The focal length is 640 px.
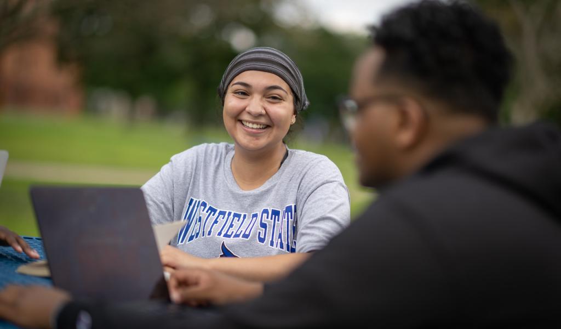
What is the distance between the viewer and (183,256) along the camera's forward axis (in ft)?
7.48

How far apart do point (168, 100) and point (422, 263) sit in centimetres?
6305

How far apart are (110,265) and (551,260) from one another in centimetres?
112

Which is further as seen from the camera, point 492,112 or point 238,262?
point 238,262

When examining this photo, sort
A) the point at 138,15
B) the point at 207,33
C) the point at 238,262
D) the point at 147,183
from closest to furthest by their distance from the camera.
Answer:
1. the point at 238,262
2. the point at 147,183
3. the point at 138,15
4. the point at 207,33

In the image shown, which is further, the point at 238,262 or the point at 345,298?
the point at 238,262

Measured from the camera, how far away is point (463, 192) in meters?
1.19

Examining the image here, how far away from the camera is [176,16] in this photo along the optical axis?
611 inches

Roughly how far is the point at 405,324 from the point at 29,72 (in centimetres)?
6170

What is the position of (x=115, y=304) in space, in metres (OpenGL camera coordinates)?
(-0.35, -0.30, -1.35)

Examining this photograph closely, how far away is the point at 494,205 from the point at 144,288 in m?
1.04

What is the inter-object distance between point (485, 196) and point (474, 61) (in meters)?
0.35

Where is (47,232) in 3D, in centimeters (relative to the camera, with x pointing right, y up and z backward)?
(-62, -18, -170)

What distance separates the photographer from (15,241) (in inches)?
99.0

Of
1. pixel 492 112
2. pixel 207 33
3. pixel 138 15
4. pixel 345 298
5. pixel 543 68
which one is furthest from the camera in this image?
pixel 207 33

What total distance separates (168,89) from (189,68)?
4967 mm

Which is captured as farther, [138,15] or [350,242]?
[138,15]

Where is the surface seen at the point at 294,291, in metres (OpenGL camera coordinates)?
(0.03, -0.23, -1.15)

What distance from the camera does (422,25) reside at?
1.39 m

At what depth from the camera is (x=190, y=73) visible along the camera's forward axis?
38.2 meters

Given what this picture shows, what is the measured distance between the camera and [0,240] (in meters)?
2.57

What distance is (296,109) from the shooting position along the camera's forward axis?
9.93 ft

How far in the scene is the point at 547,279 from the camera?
3.87 feet
